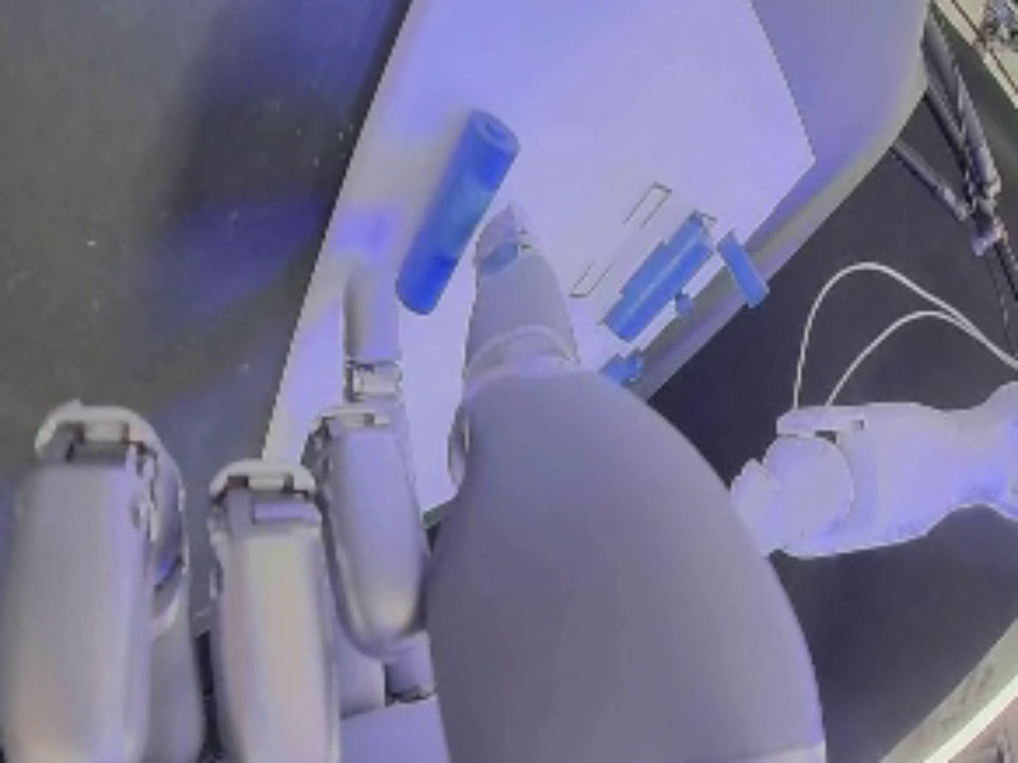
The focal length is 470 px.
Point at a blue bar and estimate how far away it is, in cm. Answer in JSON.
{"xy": [484, 155], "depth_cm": 10.5}
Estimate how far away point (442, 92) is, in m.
0.100
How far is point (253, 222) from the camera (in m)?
0.105
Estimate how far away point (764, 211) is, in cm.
32.4
